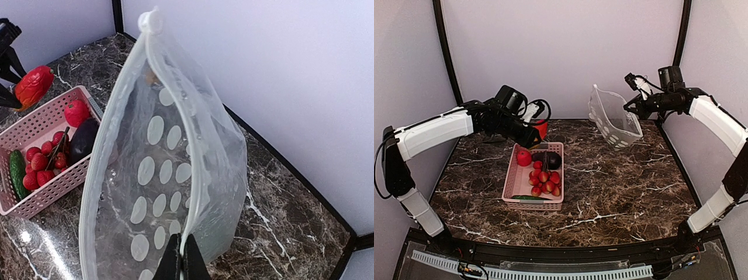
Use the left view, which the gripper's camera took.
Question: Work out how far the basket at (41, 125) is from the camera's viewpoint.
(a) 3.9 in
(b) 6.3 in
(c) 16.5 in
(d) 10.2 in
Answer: c

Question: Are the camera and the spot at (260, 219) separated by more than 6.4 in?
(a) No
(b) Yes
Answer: b

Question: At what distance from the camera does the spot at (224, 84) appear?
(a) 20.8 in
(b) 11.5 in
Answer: a

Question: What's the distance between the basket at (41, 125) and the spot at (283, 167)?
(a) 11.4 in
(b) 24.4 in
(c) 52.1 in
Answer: b

